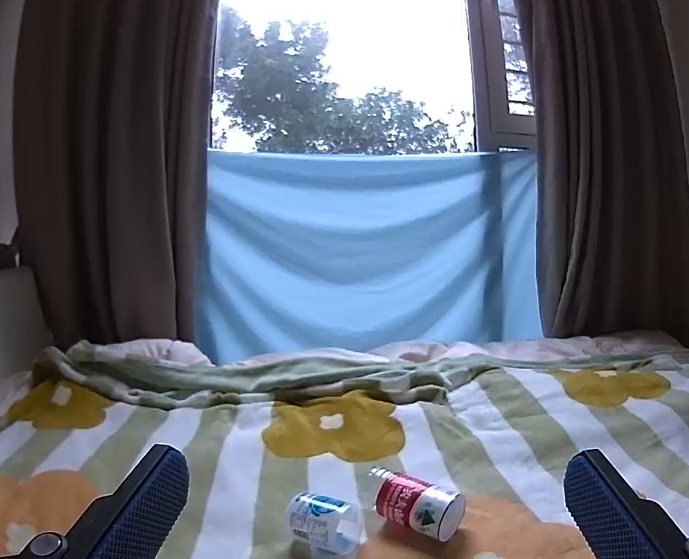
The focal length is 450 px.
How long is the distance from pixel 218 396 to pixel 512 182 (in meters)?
1.10

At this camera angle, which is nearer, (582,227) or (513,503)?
(513,503)

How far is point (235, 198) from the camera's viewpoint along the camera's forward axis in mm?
1291

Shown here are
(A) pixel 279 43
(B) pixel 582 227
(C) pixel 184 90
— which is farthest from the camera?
(A) pixel 279 43

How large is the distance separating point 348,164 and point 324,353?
0.61 metres

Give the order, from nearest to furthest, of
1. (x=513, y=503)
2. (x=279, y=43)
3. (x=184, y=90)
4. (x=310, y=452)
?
1. (x=513, y=503)
2. (x=310, y=452)
3. (x=184, y=90)
4. (x=279, y=43)

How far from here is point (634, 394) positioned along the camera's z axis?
0.69 meters

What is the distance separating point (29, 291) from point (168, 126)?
0.58 metres

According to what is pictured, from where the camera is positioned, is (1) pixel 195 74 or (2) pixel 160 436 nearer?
(2) pixel 160 436

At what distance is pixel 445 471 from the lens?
0.60 m

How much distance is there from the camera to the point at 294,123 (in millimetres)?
1332

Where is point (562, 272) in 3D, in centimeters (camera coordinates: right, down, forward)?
(64.8, -3.0, 123.5)

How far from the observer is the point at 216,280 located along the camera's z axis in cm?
130.5

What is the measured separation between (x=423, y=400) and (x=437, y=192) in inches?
29.08

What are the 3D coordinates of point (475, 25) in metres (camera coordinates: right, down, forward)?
(0.425, -0.883, 1.322)

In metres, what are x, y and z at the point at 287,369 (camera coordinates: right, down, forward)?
(-0.119, 0.184, 0.911)

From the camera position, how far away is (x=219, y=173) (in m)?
1.28

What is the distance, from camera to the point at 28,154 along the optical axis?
40.18 inches

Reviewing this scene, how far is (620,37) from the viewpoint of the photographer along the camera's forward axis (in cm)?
114.6

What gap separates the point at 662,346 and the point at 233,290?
1.28m

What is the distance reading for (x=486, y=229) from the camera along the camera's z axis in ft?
4.51

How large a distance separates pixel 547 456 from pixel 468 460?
125mm

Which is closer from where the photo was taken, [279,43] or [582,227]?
[582,227]
